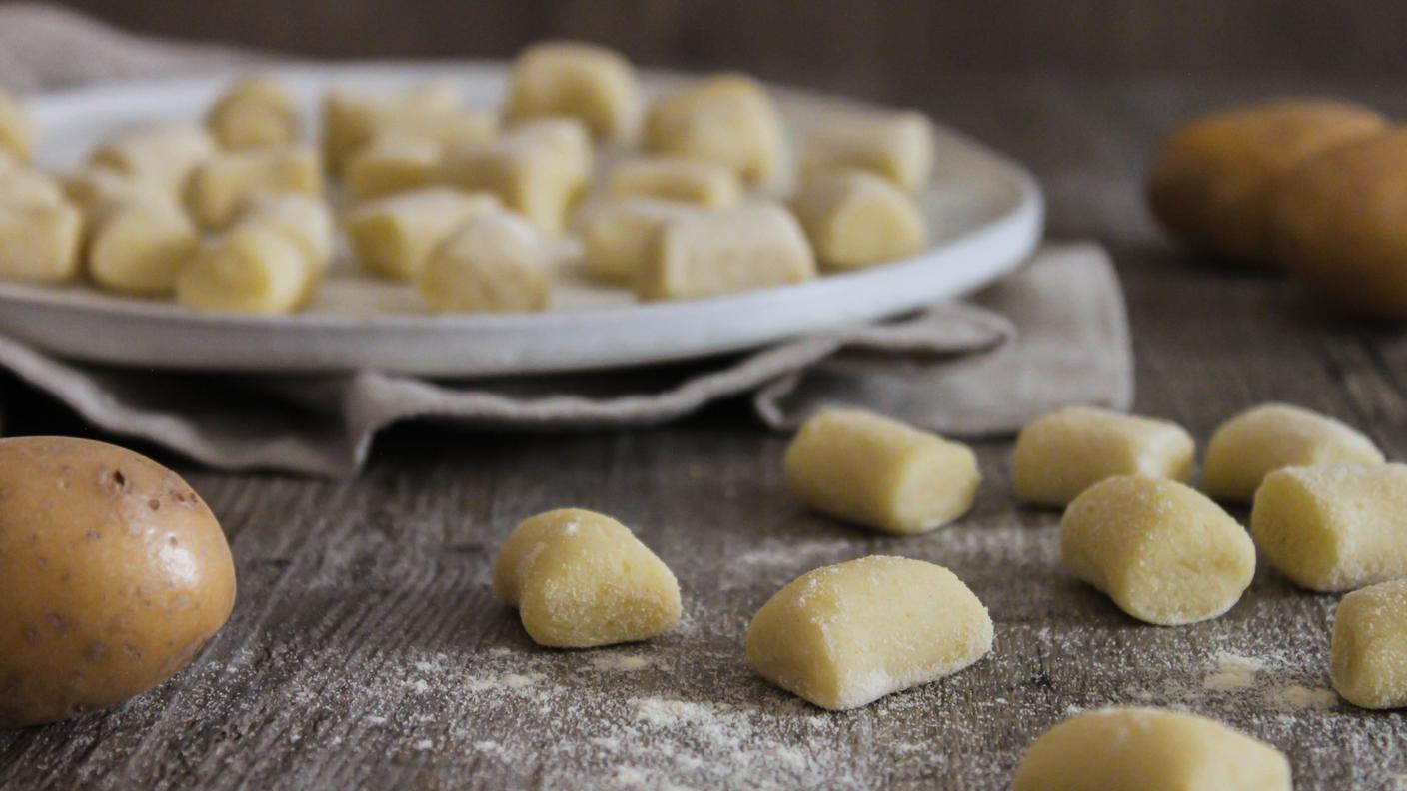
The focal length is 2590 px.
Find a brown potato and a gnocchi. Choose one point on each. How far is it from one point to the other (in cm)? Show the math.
Brown potato: pixel (1244, 171), depth ≈ 50.8 cm
Gnocchi: pixel (868, 632), depth ≈ 30.7 cm
Offset in the image plane ≈ 11.3 cm
Depth offset = 50.8 - 30.7 = 20.1 cm
Straight-line distance = √(offset in the image plane² + depth offset²) = √(11.3² + 20.1²) = 23.1 cm
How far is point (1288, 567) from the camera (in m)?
0.342
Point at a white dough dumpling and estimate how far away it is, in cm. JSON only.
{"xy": [1148, 756], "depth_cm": 27.6}
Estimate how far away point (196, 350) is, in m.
0.384
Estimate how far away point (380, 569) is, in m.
0.349
